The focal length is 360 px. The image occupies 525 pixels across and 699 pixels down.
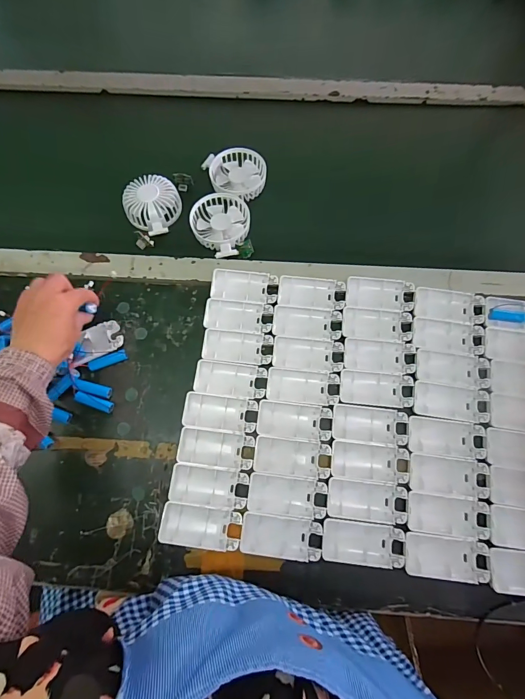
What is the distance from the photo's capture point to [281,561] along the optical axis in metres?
0.419

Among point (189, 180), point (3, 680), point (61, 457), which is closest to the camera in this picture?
point (3, 680)

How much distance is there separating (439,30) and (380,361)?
2.951 feet

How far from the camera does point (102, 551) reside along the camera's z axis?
0.427 meters

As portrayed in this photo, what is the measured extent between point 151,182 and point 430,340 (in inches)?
18.75

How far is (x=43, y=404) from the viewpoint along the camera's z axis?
0.382 metres

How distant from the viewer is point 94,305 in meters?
0.469

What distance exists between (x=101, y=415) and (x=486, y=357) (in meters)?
0.515

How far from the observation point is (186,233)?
54.9 cm

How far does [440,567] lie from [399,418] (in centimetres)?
17.1

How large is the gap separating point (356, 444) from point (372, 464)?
3.2cm

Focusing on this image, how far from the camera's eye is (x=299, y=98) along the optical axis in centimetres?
65.6

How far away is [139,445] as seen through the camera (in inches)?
18.19

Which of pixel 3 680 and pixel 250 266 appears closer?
pixel 3 680

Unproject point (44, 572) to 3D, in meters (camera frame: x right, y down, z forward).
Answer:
(-0.256, 0.263, 0.420)

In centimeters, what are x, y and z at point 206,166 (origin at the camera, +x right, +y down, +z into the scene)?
(-9.0, -29.3, 57.1)

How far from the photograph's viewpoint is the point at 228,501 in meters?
0.437

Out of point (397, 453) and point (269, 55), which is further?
point (269, 55)

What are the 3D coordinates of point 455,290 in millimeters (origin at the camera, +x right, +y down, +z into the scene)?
(274, -83, 506)

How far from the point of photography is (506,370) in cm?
47.1

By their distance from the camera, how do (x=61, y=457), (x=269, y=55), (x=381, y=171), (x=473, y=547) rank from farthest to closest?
(x=269, y=55) → (x=381, y=171) → (x=61, y=457) → (x=473, y=547)

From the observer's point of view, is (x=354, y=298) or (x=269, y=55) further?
(x=269, y=55)

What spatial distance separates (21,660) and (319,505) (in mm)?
310
